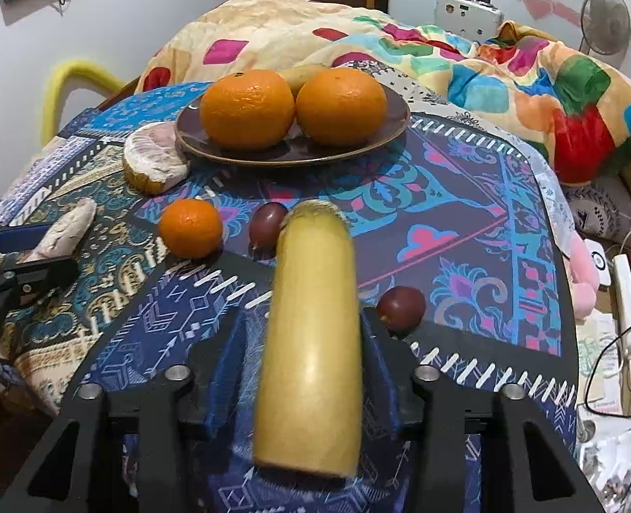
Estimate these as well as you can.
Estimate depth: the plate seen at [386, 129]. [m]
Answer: roughly 0.203 metres
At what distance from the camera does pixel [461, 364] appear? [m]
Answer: roughly 0.118 metres
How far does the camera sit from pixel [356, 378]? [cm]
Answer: roughly 9.2 centimetres
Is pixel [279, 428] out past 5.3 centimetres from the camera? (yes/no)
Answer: yes
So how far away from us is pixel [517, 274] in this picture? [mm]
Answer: roughly 145 millimetres
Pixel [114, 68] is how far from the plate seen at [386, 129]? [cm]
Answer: roughly 149.4 centimetres
